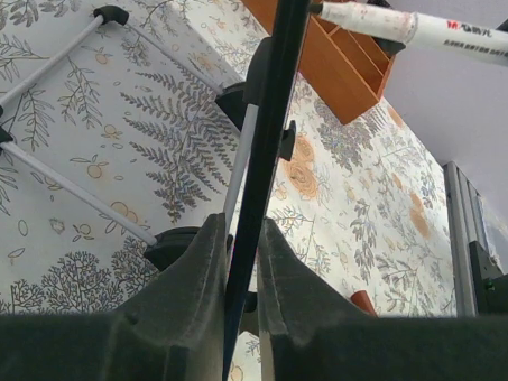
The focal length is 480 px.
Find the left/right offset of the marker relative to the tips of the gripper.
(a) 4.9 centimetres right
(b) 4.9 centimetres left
a
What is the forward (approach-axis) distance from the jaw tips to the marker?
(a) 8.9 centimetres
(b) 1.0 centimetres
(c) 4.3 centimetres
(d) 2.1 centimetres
c
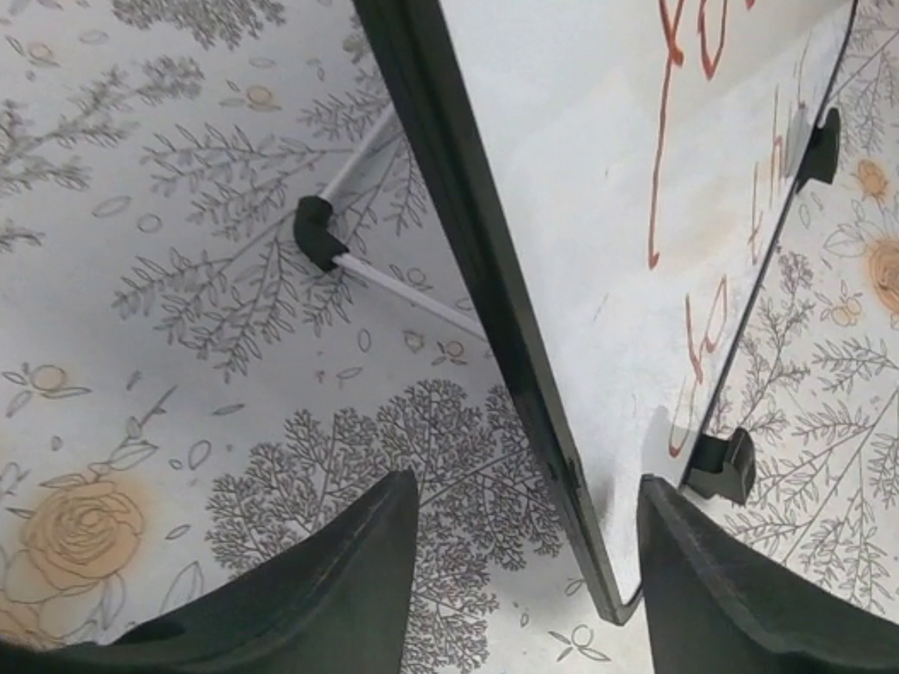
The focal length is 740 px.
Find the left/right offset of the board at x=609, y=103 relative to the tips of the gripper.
1.2 centimetres right.
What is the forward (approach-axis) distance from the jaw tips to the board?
1.6 centimetres.
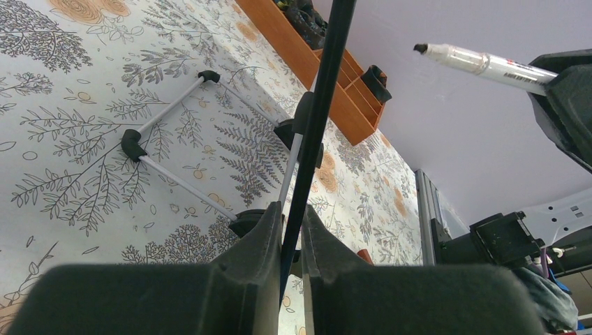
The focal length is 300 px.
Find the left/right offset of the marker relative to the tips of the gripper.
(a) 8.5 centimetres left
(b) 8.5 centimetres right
b
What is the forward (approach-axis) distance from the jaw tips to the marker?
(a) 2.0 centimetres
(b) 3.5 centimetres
b
